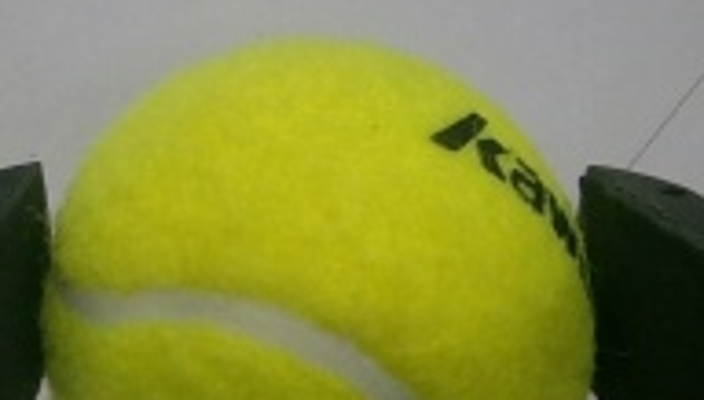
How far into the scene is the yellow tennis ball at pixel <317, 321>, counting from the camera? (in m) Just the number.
0.062
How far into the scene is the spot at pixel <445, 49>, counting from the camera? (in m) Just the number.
0.221
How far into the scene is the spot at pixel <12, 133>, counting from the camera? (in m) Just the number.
0.184
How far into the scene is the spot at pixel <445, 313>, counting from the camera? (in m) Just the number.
0.065
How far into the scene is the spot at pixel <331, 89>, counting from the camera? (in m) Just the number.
0.072
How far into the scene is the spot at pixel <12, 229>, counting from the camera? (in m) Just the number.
0.087
